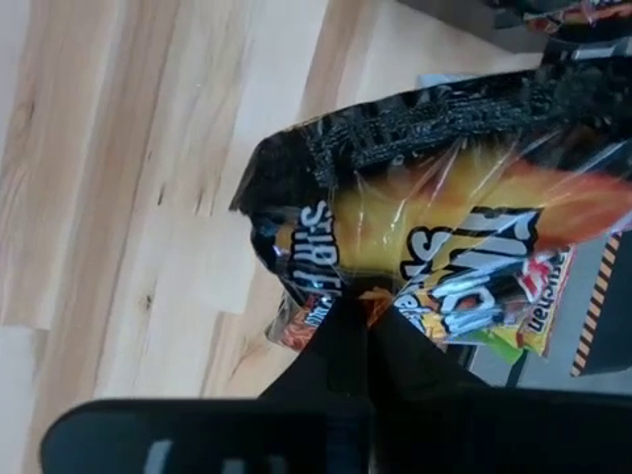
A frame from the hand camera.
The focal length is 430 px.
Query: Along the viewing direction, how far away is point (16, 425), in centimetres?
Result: 28.5 centimetres
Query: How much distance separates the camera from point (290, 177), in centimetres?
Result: 8.7 centimetres
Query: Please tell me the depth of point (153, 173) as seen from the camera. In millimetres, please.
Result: 287 millimetres
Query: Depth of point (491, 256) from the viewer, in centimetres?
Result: 9.3 centimetres
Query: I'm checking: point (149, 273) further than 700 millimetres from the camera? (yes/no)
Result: no
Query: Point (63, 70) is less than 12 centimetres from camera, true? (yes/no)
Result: no
